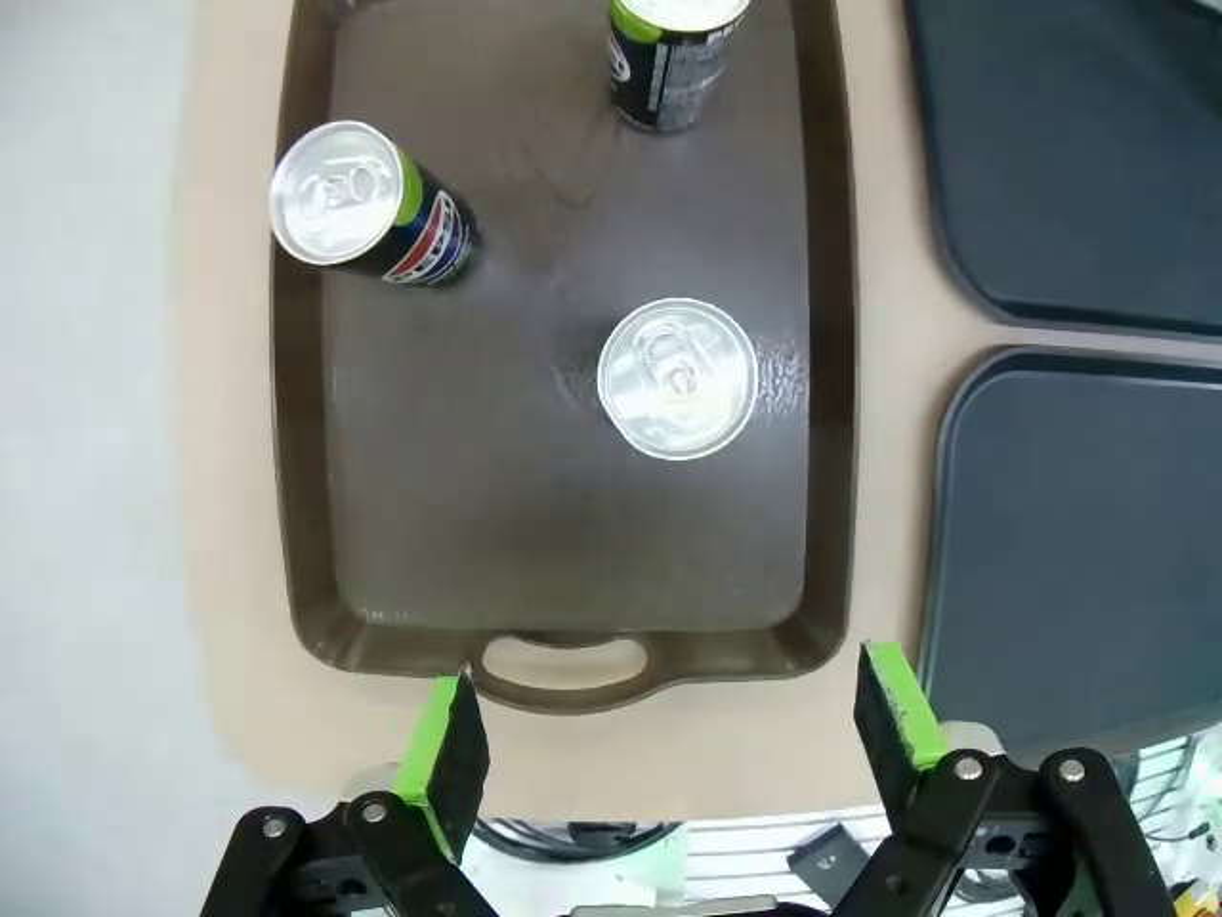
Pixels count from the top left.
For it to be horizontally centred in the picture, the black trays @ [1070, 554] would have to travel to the left.
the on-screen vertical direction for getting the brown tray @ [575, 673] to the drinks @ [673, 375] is up
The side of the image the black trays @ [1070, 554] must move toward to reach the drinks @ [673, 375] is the left.
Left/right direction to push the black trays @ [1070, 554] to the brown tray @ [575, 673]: left.
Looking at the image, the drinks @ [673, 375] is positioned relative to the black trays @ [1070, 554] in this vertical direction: up.
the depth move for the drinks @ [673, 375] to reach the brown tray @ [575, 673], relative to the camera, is farther
